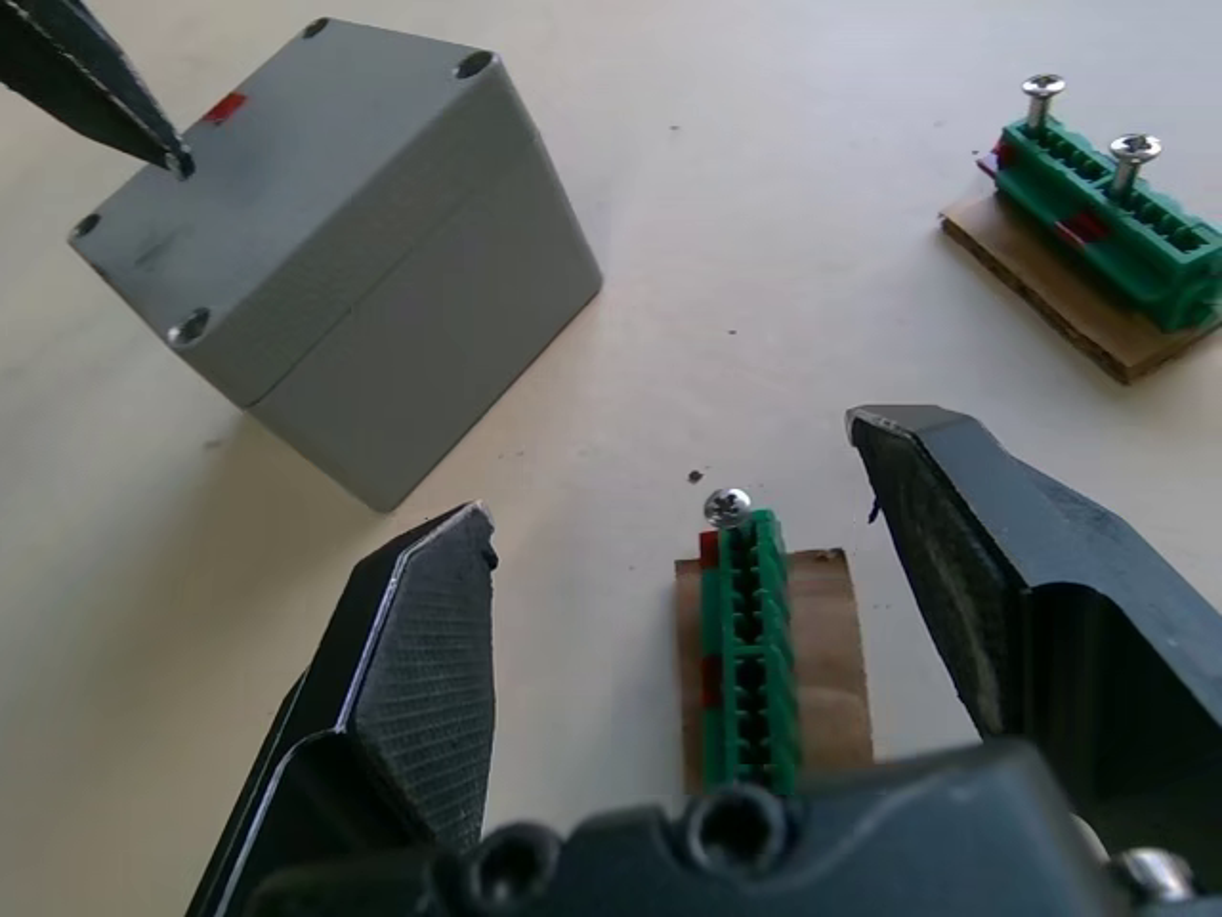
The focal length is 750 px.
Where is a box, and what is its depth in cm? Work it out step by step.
Position in the image: (327, 251)
Endpoints: (215, 387), (513, 88)
Span in pixels = sqrt((513 - 215)**2 + (387 - 88)**2) = 422 px
Real span ~ 7.7 cm
Distance from the camera = focal length * real span / span in pixels = 750 * 7.7 / 422 = 13.7 cm
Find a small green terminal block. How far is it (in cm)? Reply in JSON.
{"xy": [747, 621], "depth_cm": 11.3}
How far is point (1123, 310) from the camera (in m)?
0.139
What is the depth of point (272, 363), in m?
0.134
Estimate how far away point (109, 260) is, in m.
0.146
